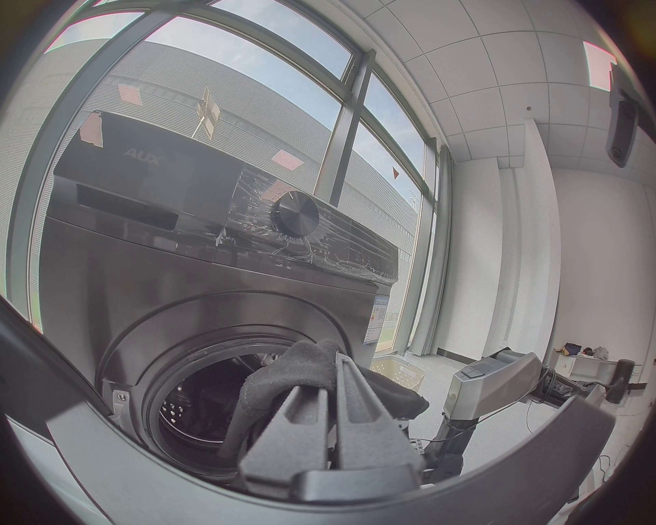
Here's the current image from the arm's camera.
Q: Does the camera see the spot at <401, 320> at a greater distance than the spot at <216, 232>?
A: yes
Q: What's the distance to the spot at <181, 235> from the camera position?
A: 14.4cm
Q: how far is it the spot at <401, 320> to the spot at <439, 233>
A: 120.1cm
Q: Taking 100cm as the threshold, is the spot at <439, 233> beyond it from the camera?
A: yes
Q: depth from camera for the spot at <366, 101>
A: 118.7cm
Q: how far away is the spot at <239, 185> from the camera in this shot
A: 17.8cm
